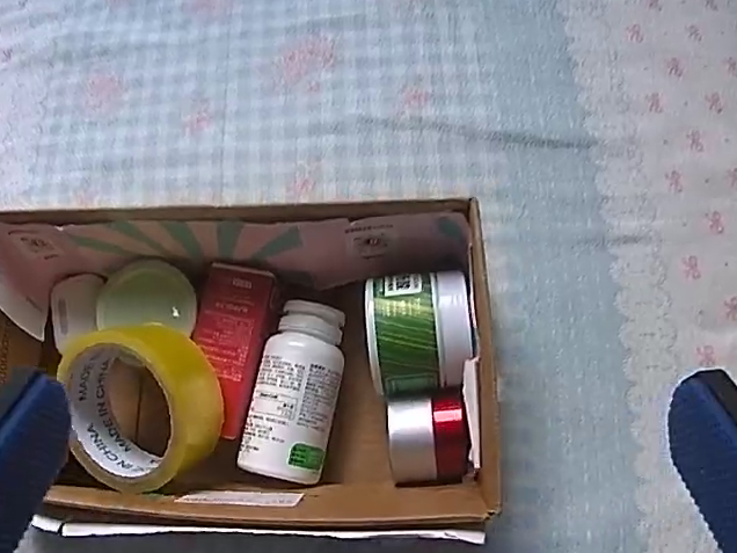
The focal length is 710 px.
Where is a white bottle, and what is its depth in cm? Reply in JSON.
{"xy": [293, 388], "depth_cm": 38.6}
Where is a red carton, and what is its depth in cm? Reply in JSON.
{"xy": [231, 322], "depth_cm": 41.4}
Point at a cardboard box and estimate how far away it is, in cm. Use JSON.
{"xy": [271, 504], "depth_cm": 33.4}
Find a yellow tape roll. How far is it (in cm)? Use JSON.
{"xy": [139, 404], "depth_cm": 43.6}
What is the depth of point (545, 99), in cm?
48.9
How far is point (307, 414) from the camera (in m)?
0.38
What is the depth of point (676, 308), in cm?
41.9
